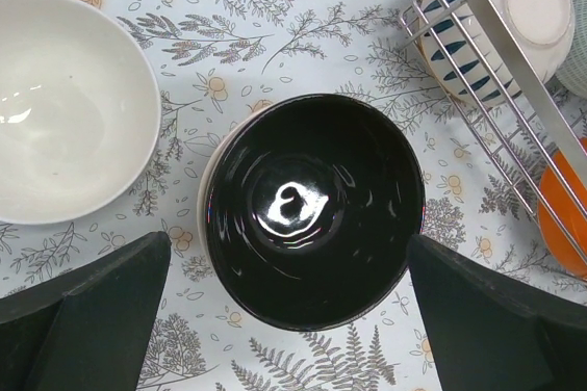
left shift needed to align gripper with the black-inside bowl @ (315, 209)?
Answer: No
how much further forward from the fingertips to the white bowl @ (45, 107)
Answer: 11.4 cm
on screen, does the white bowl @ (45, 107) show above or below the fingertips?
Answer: Above
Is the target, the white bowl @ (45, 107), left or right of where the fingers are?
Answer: Left
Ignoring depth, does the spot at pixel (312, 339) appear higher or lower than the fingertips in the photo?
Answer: Lower
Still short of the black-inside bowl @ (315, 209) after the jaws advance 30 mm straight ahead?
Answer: Yes
